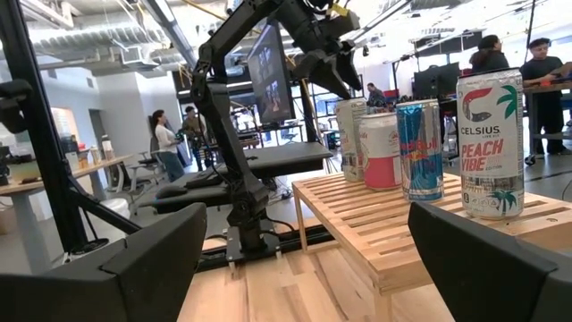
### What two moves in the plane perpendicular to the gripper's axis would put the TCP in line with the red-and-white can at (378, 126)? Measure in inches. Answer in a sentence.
To line the gripper up with the red-and-white can at (378, 126) in its own frame, it should move 5.3 inches right and 2.0 inches down.

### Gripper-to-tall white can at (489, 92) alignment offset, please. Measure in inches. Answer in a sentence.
Getting the TCP in line with the tall white can at (489, 92) takes 7.6 inches right and 0.8 inches up.

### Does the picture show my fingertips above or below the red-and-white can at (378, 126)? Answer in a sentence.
The fingertips appear below the red-and-white can at (378, 126) in the picture.

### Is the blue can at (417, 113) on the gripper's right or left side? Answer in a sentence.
To grasp the blue can at (417, 113), the jaws have to slide right.

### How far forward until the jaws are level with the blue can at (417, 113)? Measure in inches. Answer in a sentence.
The remaining forward travel before the fingers are even with the blue can at (417, 113) is 10.7 inches.

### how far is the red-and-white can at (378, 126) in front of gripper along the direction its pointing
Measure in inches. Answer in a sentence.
Along where the gripper points, the separation between its tips and the red-and-white can at (378, 126) is 13.6 inches.

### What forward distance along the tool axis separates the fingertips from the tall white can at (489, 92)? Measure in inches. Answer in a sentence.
Counting only the direction the gripper points, the tall white can at (489, 92) is ahead of the jaw tips by 7.7 inches.

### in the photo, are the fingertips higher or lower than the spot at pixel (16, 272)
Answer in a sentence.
In the photo, the fingertips appear higher than the spot at pixel (16, 272).

